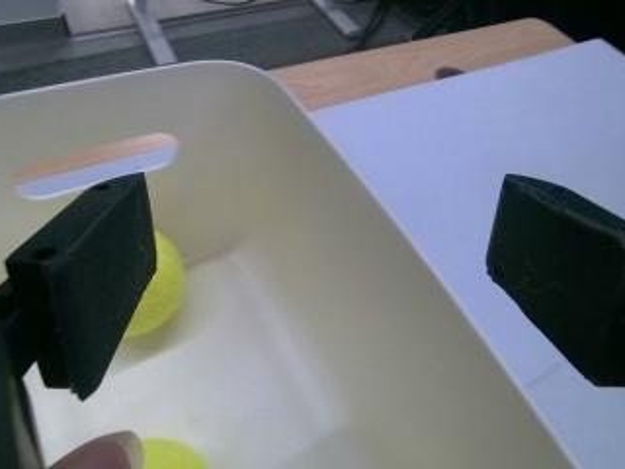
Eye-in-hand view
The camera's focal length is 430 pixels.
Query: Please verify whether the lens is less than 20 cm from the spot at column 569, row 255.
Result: yes
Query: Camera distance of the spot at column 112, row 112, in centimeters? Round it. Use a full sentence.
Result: The spot at column 112, row 112 appears at a camera distance of 20 cm.
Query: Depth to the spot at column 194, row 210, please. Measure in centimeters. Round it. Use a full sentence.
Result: The camera sees the spot at column 194, row 210 at a depth of 28 cm.
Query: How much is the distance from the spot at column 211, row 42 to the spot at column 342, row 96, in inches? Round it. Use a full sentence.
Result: From the spot at column 211, row 42 to the spot at column 342, row 96 it is 54 in.
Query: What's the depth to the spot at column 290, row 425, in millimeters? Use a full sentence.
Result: In this image, the depth of the spot at column 290, row 425 is roughly 253 mm.
